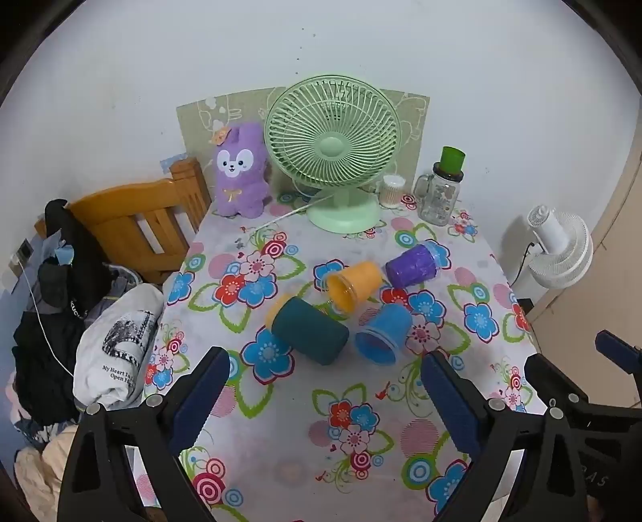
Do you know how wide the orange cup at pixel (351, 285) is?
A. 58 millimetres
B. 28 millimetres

A. 58 millimetres

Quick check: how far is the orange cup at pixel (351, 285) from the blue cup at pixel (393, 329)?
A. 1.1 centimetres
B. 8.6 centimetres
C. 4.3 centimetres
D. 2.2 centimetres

B. 8.6 centimetres

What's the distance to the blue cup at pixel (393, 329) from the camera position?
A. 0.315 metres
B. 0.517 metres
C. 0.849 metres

A. 0.315 metres

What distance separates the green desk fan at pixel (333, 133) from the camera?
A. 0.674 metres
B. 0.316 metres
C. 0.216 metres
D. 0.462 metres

B. 0.316 metres

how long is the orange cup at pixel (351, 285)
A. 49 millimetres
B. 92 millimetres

B. 92 millimetres

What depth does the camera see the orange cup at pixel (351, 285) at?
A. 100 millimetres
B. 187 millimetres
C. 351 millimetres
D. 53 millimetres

C. 351 millimetres

